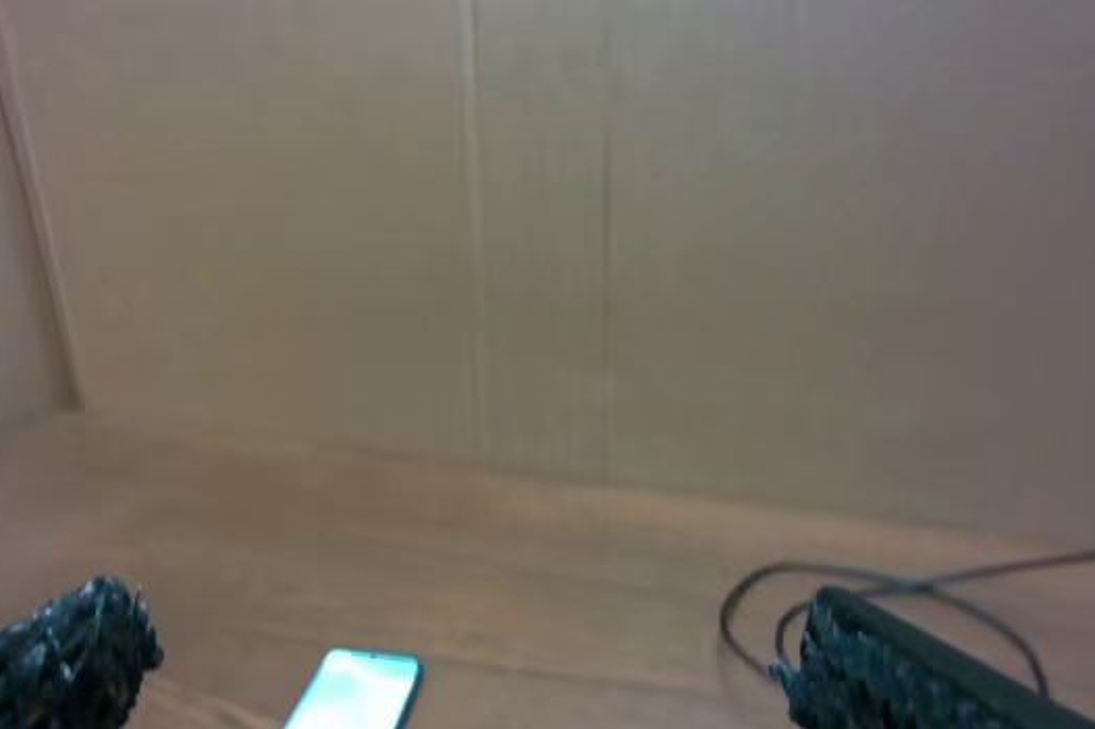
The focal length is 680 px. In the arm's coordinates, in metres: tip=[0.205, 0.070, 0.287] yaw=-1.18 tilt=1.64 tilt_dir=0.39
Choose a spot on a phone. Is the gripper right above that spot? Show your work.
Phone: pixel (348, 715)
Where the gripper would land: below the image
Error right in the image ≈ -0.110 m
Error up in the image ≈ 0.261 m
Image right, in the arm's axes = (cos(yaw), sin(yaw)) = (cos(-1.18), sin(-1.18)) = (0.381, -0.925)
Image up, in the arm's axes = (-sin(yaw), cos(yaw)) = (0.925, 0.381)
Move = error right * image right + error up * image up = -0.110 * (0.381, -0.925) + 0.261 * (0.925, 0.381) = (0.200, 0.201) m
New position = tip + move = (0.205, 0.070) + (0.200, 0.201) = (0.405, 0.271) m
Distance to move = sqrt(0.200^2 + 0.201^2) = 0.284 m
Lined up (within 0.02 m)? 0.284 >= 0.02, so no
